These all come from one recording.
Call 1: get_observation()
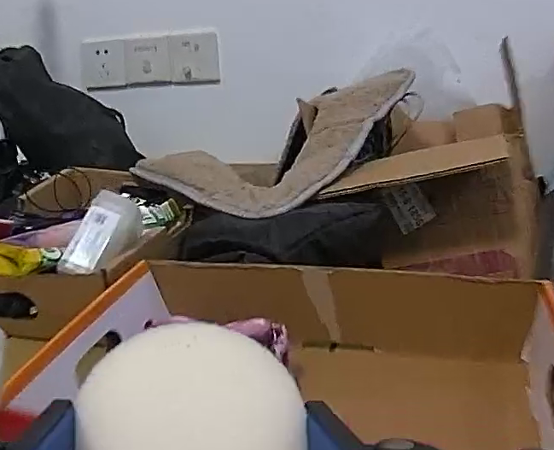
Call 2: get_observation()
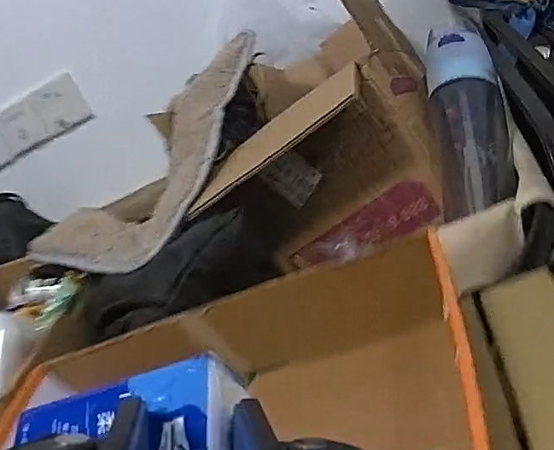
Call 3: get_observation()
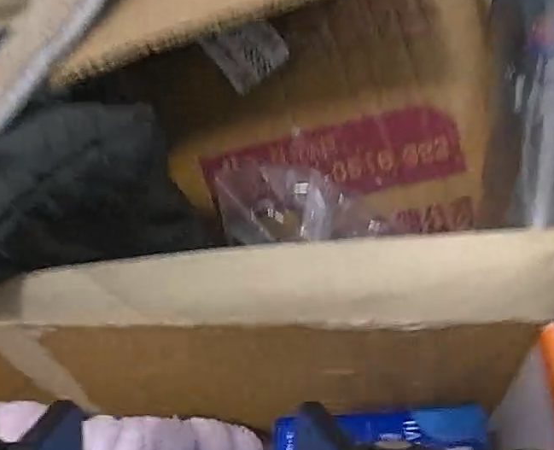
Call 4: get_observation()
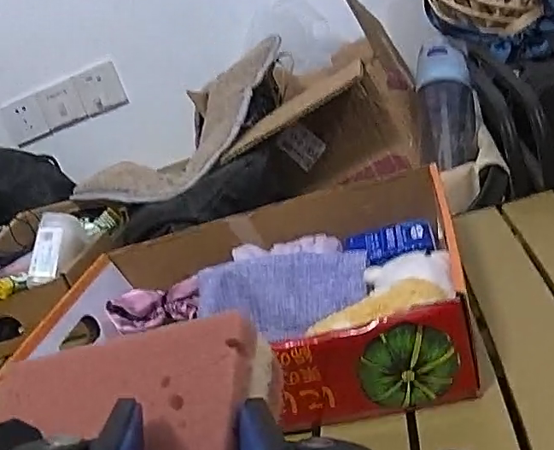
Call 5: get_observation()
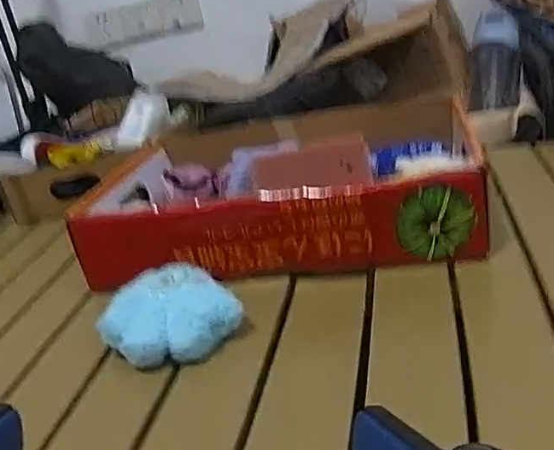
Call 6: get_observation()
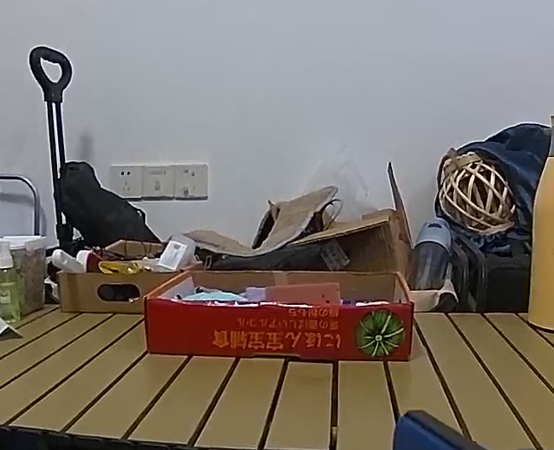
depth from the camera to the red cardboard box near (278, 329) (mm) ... 749
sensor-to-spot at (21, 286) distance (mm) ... 966
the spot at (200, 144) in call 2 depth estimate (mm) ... 628
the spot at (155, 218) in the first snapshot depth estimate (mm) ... 685
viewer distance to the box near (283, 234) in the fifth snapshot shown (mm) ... 463
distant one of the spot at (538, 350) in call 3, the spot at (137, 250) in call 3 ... spot at (137, 250) in call 3
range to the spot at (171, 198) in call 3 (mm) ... 271
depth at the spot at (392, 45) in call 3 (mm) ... 337
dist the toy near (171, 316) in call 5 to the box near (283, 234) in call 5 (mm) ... 111
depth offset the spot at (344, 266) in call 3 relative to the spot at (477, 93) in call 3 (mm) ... -69
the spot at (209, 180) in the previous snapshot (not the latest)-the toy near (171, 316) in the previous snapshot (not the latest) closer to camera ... toy near (171, 316) in the previous snapshot (not the latest)
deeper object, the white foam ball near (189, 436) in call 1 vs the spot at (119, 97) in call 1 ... spot at (119, 97) in call 1
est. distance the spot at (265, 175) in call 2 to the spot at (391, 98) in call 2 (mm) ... 147
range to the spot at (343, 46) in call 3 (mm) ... 344
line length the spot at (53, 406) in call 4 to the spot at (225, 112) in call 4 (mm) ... 672
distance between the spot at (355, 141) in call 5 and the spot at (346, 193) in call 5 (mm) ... 108
